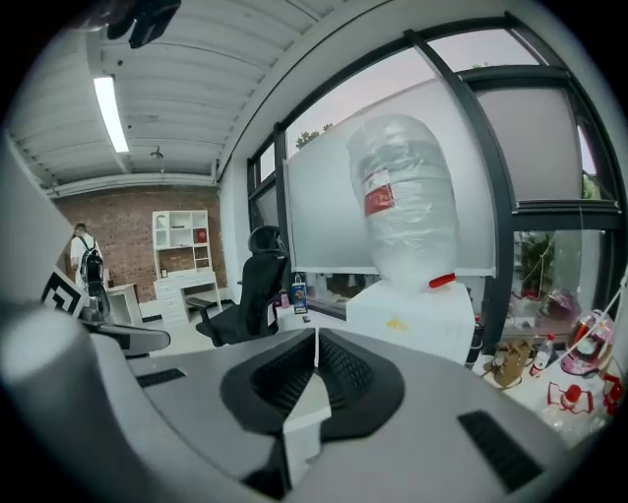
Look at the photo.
Measured from the camera, the farther of the surface at [310, 339] and the big bottle located at [403, 196] is the big bottle located at [403, 196].
Measured from the camera, the farther of the surface at [410, 300] and the surface at [283, 202] is the surface at [283, 202].
Measured from the camera, the farther of the surface at [381, 244] and the surface at [304, 122] is the surface at [304, 122].
Measured from the camera, the farther of the surface at [203, 196] and the surface at [329, 282] is the surface at [203, 196].
